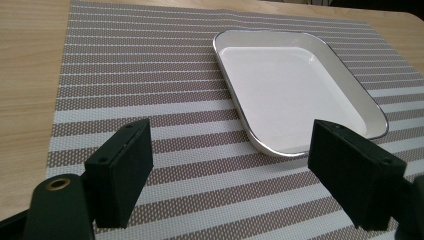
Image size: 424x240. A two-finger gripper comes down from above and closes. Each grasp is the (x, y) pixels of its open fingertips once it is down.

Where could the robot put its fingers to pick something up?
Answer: [[289, 30], [290, 57]]

